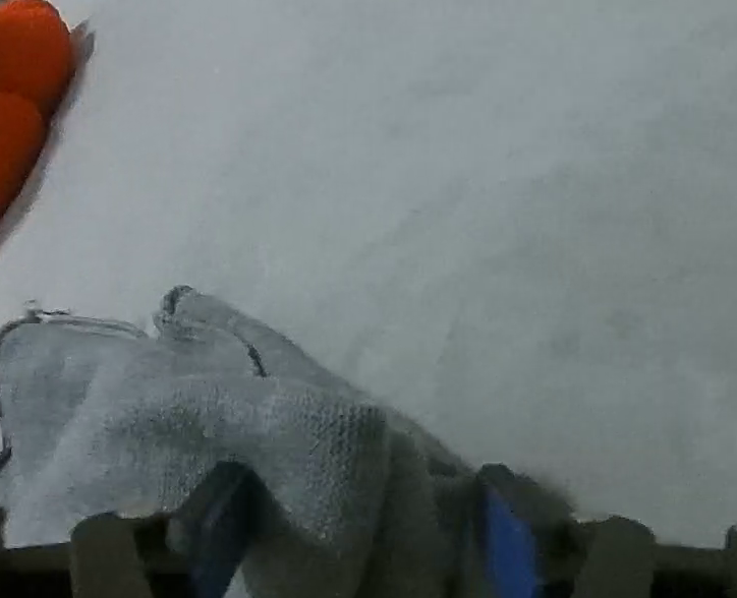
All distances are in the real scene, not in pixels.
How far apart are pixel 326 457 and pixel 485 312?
0.233ft

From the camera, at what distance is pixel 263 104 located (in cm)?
32.1

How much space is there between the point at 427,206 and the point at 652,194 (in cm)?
7.1

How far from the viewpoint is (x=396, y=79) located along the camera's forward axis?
25.4 centimetres

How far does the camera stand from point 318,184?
260 mm

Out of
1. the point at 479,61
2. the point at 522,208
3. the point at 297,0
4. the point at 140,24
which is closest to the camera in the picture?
the point at 522,208

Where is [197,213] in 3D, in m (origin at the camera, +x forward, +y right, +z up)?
(0.322, -0.074, 0.038)

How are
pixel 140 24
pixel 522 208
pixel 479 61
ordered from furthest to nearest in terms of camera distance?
1. pixel 140 24
2. pixel 479 61
3. pixel 522 208

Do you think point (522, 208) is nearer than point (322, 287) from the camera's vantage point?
Yes

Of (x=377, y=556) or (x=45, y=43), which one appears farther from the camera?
(x=45, y=43)

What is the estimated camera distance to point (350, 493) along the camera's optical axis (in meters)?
0.124

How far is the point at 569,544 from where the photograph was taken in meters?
0.094

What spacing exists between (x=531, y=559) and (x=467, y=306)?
102 millimetres

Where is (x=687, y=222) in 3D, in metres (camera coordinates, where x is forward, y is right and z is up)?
(0.153, 0.069, 0.017)

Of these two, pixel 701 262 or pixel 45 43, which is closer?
pixel 701 262

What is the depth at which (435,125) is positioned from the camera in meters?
0.228

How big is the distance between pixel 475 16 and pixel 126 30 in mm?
436

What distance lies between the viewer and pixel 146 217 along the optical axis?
365mm

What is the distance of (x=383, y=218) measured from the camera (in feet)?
0.738

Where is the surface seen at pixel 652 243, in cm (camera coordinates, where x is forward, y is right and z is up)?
(15.8, 6.2, 1.2)

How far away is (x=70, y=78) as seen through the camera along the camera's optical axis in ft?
2.108

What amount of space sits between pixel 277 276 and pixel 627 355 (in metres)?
0.133

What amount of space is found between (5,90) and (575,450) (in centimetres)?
60.6
